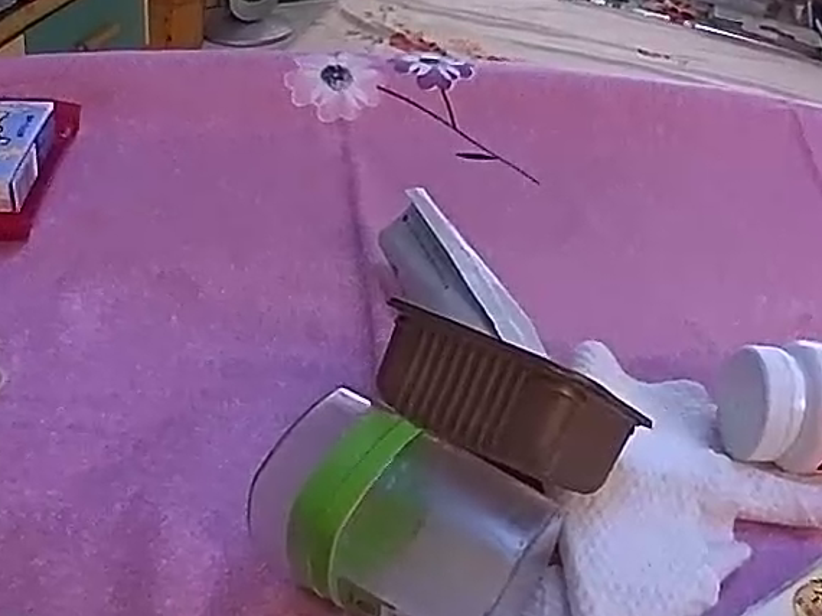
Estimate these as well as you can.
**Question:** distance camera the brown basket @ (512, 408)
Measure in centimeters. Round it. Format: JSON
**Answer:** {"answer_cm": 22}

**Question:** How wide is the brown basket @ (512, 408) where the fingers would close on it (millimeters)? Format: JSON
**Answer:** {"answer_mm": 29}

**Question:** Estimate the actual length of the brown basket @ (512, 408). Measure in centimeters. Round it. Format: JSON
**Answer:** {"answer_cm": 7}

